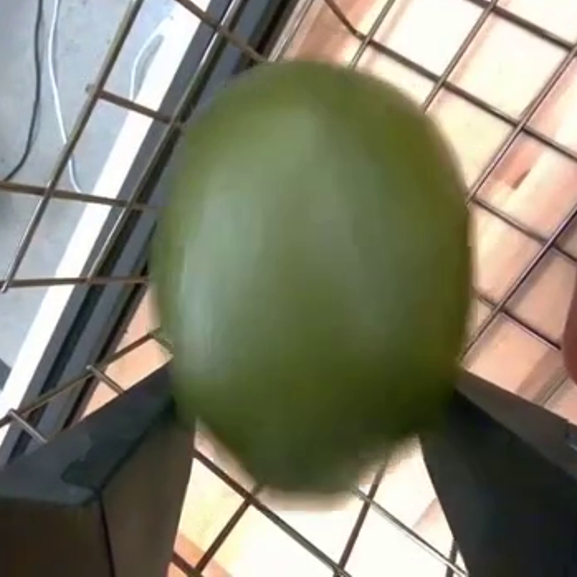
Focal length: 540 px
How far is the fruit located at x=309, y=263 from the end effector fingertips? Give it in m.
0.049m
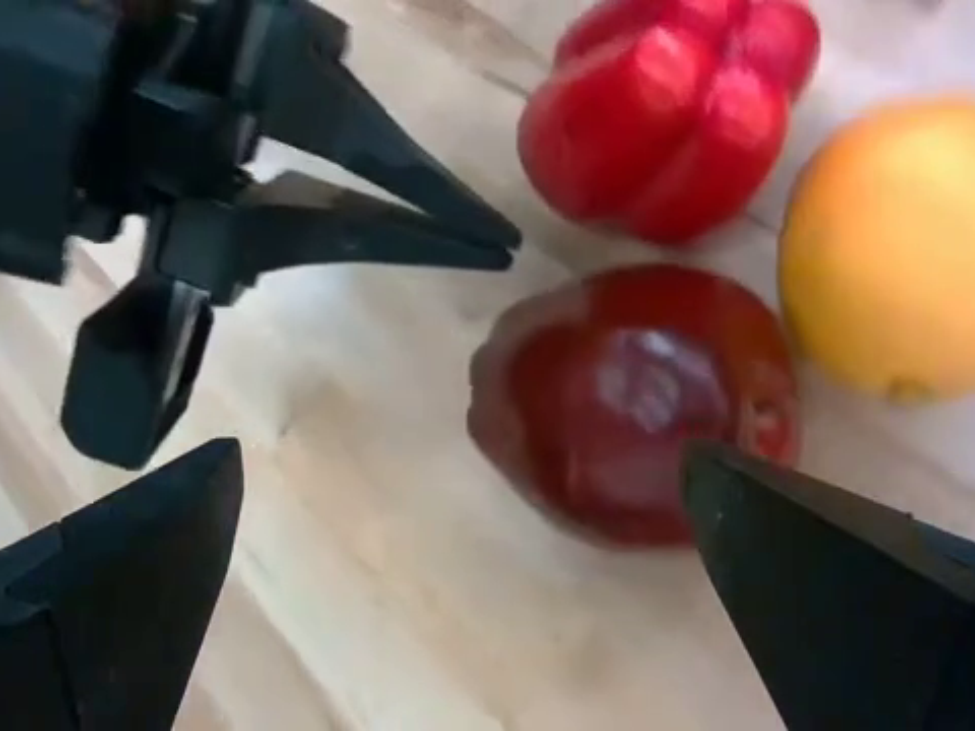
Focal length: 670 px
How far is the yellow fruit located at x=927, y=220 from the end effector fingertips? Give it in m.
0.116m
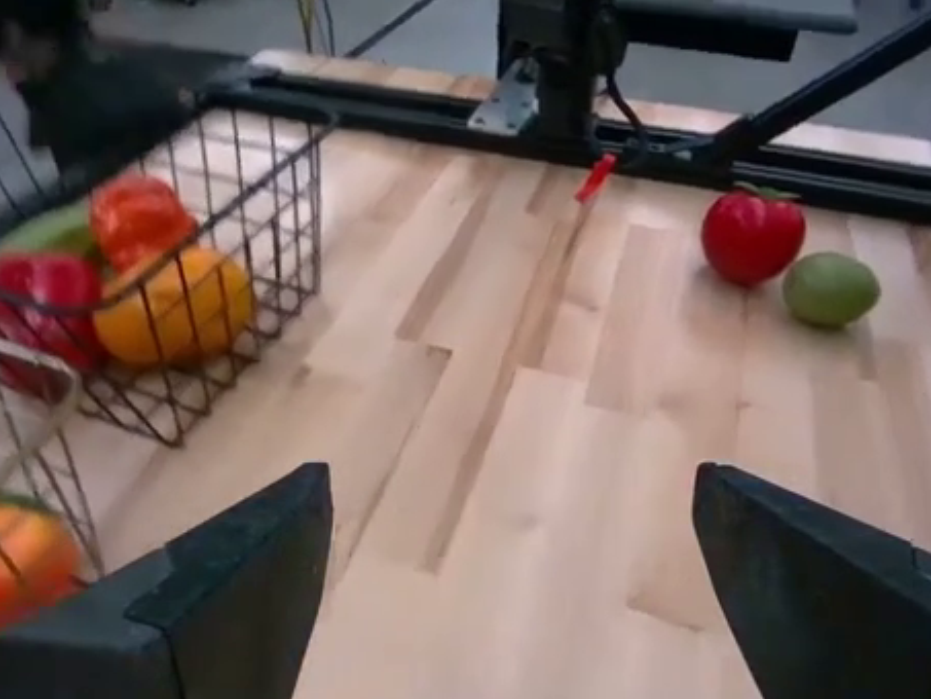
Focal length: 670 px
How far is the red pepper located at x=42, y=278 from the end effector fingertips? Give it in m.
0.374m
